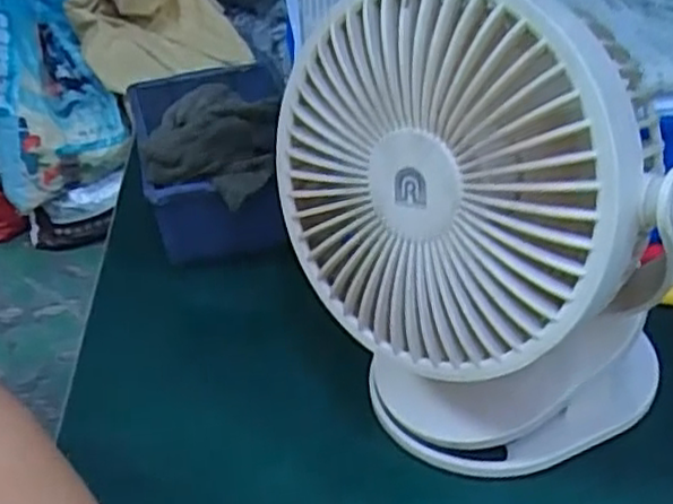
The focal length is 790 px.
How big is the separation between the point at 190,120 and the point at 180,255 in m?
0.08

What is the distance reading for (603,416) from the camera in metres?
0.33

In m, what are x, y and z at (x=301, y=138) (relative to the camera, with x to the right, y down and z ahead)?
(-0.013, -0.042, 0.291)

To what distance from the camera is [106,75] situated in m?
2.27

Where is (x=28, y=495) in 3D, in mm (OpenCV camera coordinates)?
(-94, 74, 240)

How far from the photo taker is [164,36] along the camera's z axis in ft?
6.94

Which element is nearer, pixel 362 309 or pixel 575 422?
pixel 362 309

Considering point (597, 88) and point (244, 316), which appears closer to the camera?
point (597, 88)

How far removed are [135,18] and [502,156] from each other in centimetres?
197.1

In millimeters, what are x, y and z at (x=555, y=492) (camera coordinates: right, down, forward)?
(84, 92, 305)

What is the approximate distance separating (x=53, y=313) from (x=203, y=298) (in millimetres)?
1366

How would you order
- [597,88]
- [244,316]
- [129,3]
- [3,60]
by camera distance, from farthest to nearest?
[129,3]
[3,60]
[244,316]
[597,88]

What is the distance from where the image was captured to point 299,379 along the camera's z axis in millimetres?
361

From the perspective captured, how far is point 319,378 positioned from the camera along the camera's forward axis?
0.36 meters

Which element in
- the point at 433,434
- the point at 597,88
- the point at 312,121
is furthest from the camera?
the point at 433,434

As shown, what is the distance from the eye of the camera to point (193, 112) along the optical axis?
1.491ft

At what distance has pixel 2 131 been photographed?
6.013ft

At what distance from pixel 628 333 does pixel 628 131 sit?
99 mm

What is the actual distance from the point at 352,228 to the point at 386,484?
105 mm

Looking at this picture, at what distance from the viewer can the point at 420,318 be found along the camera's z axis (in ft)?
0.89

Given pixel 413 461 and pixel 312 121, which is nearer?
pixel 312 121

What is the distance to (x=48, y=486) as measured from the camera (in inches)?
9.75

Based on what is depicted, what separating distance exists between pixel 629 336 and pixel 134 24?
2.01 metres
